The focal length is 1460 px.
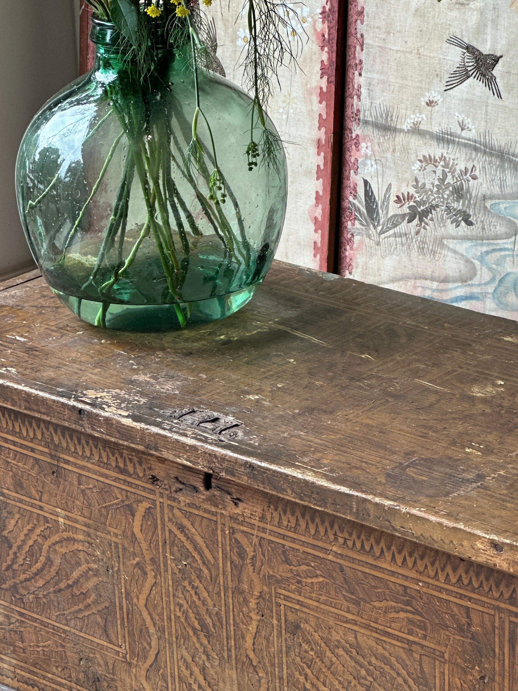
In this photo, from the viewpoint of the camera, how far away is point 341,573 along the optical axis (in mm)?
1550

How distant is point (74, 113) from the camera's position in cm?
181

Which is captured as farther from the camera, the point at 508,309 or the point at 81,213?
the point at 508,309

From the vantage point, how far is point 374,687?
1.56 meters

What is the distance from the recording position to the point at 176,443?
162 centimetres

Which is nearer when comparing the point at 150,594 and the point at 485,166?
the point at 150,594

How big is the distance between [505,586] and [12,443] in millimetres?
695

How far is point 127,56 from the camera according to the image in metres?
1.75

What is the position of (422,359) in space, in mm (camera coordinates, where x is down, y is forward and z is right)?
(17, 1817, 203)

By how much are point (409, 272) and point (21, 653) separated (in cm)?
127

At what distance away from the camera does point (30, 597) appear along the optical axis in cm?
188

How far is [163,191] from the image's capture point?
178cm

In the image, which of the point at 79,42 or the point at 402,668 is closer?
the point at 402,668

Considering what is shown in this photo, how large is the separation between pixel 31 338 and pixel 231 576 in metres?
0.45

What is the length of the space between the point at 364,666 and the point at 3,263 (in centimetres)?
196

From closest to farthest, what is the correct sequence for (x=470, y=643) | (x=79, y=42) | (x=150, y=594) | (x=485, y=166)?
1. (x=470, y=643)
2. (x=150, y=594)
3. (x=485, y=166)
4. (x=79, y=42)

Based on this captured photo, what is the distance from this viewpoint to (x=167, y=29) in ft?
5.83

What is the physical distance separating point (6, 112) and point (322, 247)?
781 mm

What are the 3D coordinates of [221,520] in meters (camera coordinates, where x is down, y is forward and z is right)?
(0.20, 1.64, -0.04)

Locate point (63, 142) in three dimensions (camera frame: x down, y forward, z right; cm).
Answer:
(-25, 180, -24)

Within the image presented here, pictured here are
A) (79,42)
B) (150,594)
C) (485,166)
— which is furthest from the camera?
(79,42)

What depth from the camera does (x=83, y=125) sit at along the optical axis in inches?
70.7

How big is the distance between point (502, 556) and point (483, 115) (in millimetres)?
1467
